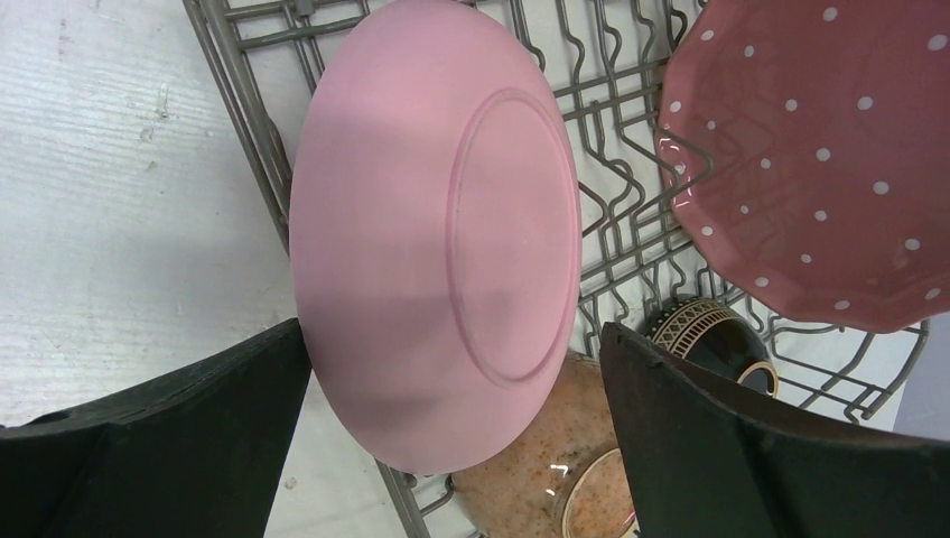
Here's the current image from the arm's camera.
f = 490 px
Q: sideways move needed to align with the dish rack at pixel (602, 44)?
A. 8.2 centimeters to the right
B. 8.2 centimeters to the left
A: A
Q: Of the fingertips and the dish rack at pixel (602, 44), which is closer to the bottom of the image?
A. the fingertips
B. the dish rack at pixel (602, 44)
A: A
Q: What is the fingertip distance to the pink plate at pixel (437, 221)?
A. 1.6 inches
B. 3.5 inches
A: A
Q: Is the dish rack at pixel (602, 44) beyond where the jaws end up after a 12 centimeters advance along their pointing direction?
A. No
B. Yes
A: B
